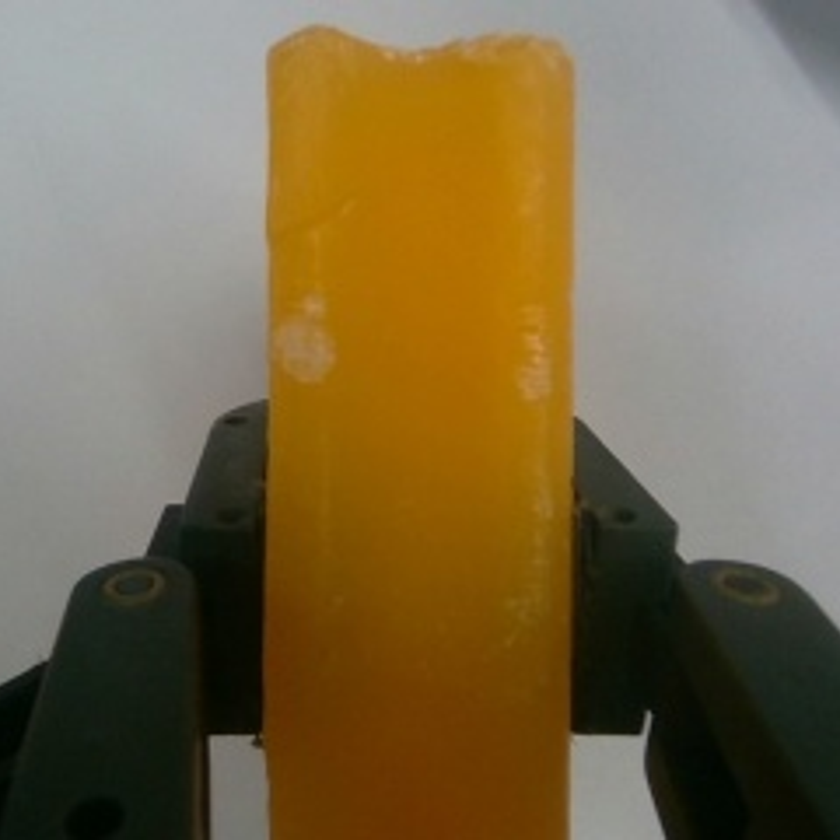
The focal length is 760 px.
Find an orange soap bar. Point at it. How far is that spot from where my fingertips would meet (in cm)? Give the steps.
Where the fingertips would meet: pixel (388, 463), depth ~ 11.2 cm
Orange soap bar: pixel (418, 190), depth ~ 7.4 cm
Forward = object depth - fingertip depth = 7.4 - 11.2 = -3.8 cm
Right of the fingertips ~ 0.0 cm
Down from the fingertips ~ -2.9 cm
Straight-line distance = sqrt(forward**2 + right**2 + down**2) = sqrt((-3.8)**2 + 0.0**2 + (-2.9)**2) = 4.8 cm
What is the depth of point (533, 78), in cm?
7.4
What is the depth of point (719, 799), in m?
0.062
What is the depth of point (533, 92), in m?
0.074
